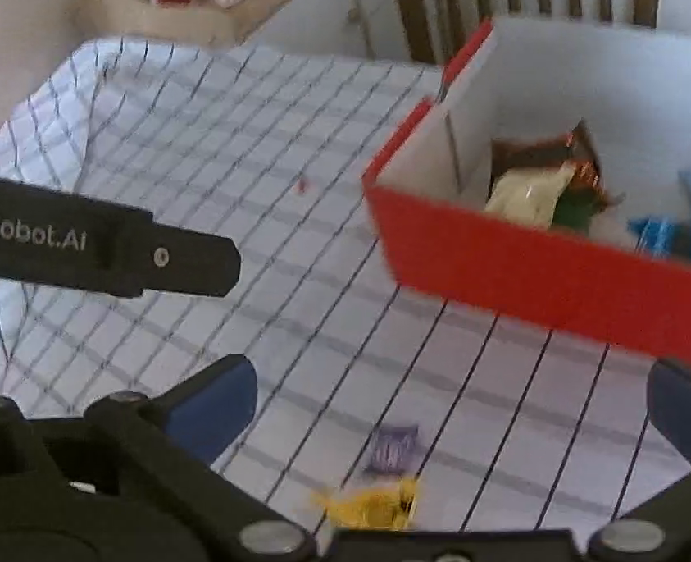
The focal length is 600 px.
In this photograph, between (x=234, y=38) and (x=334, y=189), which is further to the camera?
(x=234, y=38)

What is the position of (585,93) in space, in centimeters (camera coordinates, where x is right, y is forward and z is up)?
(19.2, 45.1, 15.2)

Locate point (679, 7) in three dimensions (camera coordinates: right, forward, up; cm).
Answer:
(62.6, 95.6, 52.1)

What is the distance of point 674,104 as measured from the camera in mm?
411

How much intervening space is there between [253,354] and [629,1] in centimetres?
86.8

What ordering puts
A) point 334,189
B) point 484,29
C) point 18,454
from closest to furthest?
1. point 18,454
2. point 484,29
3. point 334,189

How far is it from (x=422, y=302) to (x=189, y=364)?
17.8 cm

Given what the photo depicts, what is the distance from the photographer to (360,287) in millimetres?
448

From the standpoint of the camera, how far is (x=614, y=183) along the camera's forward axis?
444 millimetres

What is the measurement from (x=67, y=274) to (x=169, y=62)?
2.342ft

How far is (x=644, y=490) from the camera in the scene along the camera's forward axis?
0.977 ft

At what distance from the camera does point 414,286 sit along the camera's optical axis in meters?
0.428

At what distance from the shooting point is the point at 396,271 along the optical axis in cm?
42.3

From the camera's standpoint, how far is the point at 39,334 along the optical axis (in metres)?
0.509

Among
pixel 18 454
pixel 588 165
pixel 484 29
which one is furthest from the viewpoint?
pixel 484 29

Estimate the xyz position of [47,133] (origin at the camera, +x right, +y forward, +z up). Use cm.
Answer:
(-37.8, 68.3, 17.0)

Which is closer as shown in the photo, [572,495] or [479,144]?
[572,495]

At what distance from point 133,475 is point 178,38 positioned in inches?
31.43

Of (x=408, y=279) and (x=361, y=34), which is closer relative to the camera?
(x=408, y=279)

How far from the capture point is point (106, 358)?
1.539ft

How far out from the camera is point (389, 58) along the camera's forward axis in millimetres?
1075

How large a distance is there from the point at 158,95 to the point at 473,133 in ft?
1.388

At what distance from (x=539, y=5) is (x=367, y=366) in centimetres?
80.4
